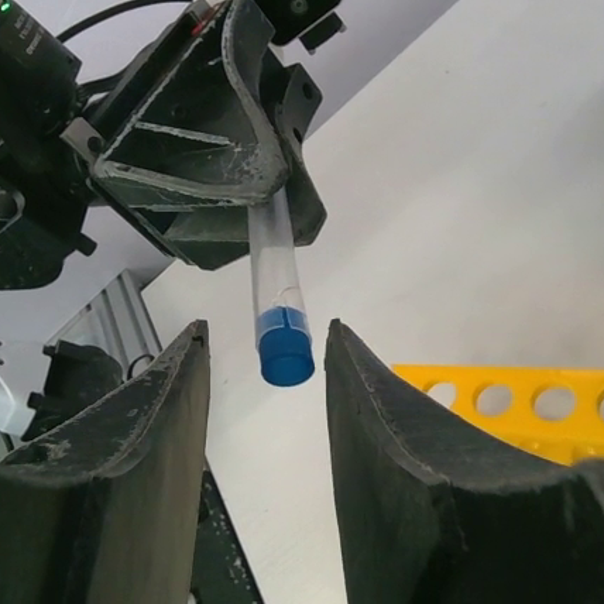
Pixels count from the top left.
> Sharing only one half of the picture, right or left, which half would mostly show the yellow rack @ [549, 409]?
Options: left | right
right
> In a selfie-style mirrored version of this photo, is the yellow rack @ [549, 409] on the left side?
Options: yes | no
yes
